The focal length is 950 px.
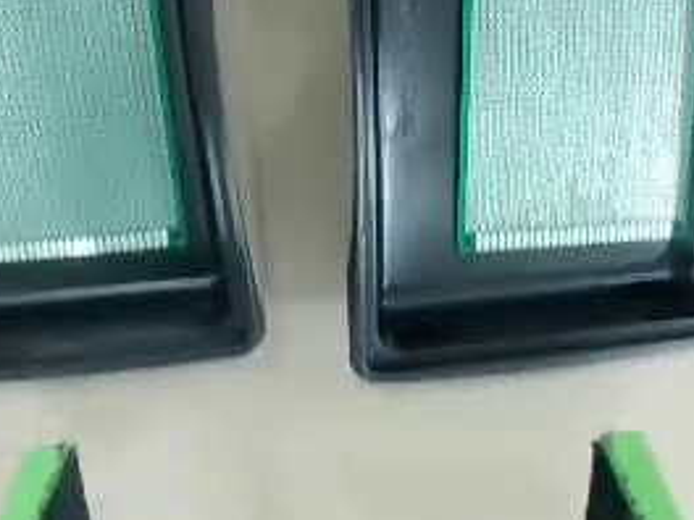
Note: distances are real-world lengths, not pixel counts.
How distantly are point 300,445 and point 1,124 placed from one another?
150mm

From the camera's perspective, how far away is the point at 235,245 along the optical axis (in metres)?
0.264

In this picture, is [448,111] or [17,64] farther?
[448,111]

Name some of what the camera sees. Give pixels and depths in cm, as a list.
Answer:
- inner tray (569, 40): 28.1 cm

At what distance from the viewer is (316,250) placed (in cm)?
30.2

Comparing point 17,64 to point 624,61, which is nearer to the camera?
point 17,64

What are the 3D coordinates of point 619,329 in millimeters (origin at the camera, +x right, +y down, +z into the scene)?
(87, 23, 296)

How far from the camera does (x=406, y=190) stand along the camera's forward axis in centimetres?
29.5

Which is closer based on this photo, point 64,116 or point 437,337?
point 64,116

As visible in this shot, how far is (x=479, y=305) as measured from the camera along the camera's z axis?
1.019 ft

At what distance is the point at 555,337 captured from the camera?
0.971ft

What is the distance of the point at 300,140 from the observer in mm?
286

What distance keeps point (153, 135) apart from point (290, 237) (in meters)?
0.054

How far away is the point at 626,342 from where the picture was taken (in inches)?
11.66

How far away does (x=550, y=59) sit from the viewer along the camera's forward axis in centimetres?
28.3

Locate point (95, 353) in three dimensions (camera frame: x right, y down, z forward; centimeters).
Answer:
(-7.5, 2.9, 27.9)

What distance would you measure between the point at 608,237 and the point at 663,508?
0.625 ft

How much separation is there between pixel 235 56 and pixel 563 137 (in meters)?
0.106
